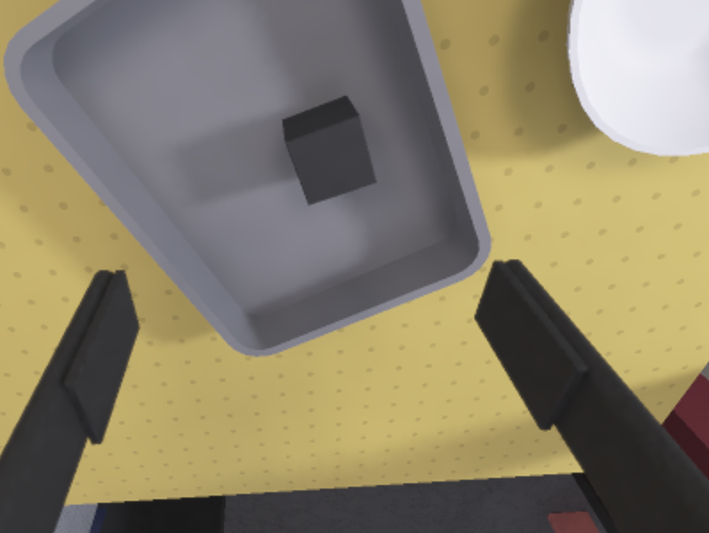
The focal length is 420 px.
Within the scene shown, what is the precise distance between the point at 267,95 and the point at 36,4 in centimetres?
10.4

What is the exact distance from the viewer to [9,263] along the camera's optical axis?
21.7cm

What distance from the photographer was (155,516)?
1.395m

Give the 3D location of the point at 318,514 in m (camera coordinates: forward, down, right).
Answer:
(1.917, 1.088, -0.186)

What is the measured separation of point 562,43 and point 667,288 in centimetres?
19.5

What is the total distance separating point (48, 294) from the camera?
23.5 cm

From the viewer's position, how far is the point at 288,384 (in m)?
0.324

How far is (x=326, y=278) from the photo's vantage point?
0.868ft

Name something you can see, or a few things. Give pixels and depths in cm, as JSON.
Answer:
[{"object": "cube", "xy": [329, 150], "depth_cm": 18.1}, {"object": "tray", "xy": [247, 63], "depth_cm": 18.2}]

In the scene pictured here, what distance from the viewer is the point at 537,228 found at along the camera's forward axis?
276 mm

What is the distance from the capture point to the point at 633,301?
32.9 centimetres

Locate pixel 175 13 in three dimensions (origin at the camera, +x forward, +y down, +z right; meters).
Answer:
(0.164, -0.107, -0.077)

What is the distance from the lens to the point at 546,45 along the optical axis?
21.1cm
